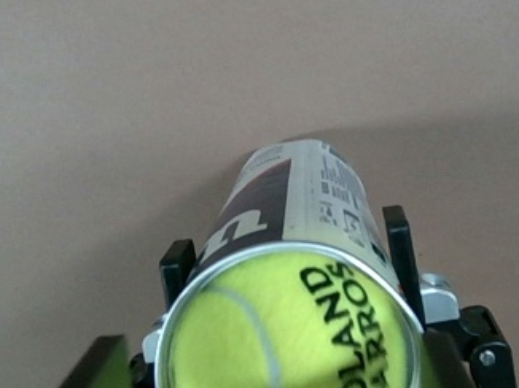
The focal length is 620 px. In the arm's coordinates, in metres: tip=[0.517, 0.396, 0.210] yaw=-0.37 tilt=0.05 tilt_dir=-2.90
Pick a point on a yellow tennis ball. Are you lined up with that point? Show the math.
Yellow tennis ball: at (287, 371)
Going straight down, the gripper lands at: (273, 353)
Error right in the image ≈ 0.004 m
Error up in the image ≈ -0.005 m
Image right, in the arm's axes = (cos(yaw), sin(yaw)) = (cos(-0.37), sin(-0.37)) = (0.932, -0.362)
Image up, in the arm's axes = (-sin(yaw), cos(yaw)) = (0.362, 0.932)
Move = error right * image right + error up * image up = 0.004 * (0.932, -0.362) + (-0.005) * (0.362, 0.932) = (0.002, -0.006) m
Target = tip + move = (0.517, 0.396) + (0.002, -0.006) = (0.519, 0.390) m
Distance to move = sqrt(0.002^2 + (-0.006)^2) = 0.006 m
Lined up (within 0.02 m)? 0.006 < 0.02, so yes
